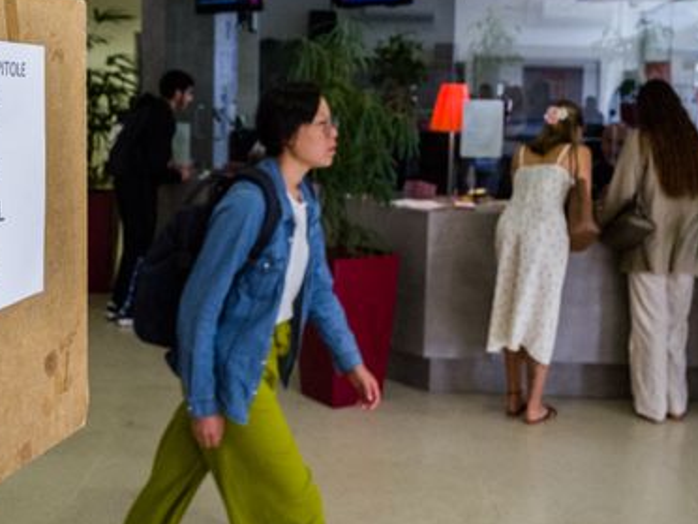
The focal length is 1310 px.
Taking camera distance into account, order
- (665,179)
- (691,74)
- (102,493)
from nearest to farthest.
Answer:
(102,493) < (665,179) < (691,74)

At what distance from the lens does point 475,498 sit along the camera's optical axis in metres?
4.85

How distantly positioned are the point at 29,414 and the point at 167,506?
1.94m

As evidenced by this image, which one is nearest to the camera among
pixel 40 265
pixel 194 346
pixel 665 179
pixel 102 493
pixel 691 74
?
pixel 40 265

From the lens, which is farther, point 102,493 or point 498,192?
point 498,192

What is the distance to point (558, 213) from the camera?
6055mm

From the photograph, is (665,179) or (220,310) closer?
(220,310)

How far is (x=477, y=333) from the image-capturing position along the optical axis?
6.68 meters

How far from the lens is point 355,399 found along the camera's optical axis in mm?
6377

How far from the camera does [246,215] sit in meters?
2.98

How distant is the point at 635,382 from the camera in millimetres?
6329

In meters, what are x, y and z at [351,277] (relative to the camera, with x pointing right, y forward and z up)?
(0.01, 6.33, -0.07)

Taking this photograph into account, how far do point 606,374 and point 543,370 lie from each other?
0.74 m

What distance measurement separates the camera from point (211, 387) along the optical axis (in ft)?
9.76

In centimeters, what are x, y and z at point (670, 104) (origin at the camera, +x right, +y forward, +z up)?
(149, 613, 73)

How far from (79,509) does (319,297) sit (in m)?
1.64

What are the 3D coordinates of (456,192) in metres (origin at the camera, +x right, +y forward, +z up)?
(0.73, 8.87, 0.47)

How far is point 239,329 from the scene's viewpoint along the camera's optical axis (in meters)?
3.00

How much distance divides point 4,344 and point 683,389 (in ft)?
17.8

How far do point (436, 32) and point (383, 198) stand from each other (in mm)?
3045

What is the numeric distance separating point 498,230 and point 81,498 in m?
2.50

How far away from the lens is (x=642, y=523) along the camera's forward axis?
4623 millimetres

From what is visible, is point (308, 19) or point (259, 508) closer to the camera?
point (259, 508)
